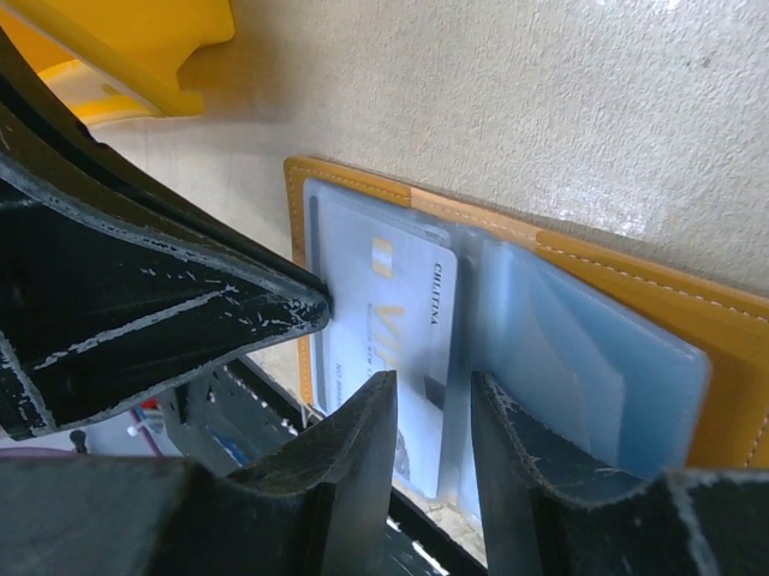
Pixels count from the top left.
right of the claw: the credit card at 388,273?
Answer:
no
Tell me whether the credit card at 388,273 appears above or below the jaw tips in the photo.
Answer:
In the photo, the credit card at 388,273 is above the jaw tips.
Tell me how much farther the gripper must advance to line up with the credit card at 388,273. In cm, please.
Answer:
About 2.6 cm.
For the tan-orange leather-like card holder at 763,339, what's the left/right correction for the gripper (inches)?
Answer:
Should be 2.4 in right.
